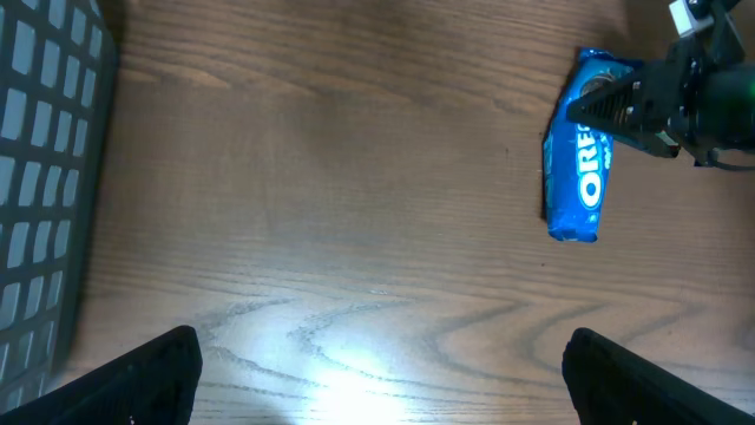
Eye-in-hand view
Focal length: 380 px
Determine whether the blue Oreo pack is within 64 cm of the end-effector fingertips. Yes or no?
=> yes
